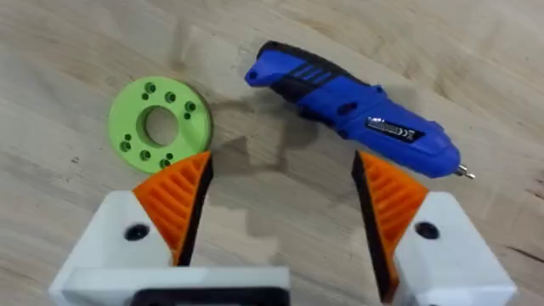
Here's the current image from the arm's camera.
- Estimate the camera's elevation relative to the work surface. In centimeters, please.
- approx. 29.1 centimetres
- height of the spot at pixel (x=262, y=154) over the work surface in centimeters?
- approx. 0.0 centimetres
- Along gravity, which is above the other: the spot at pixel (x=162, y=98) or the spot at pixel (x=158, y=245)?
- the spot at pixel (x=158, y=245)
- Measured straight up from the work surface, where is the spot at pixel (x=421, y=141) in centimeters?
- approx. 4.3 centimetres
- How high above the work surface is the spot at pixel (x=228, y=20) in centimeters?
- approx. 0.0 centimetres
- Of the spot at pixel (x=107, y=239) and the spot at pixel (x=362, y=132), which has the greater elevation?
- the spot at pixel (x=107, y=239)
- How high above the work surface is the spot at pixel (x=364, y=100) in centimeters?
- approx. 3.9 centimetres
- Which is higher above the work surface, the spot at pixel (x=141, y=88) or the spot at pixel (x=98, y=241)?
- the spot at pixel (x=98, y=241)
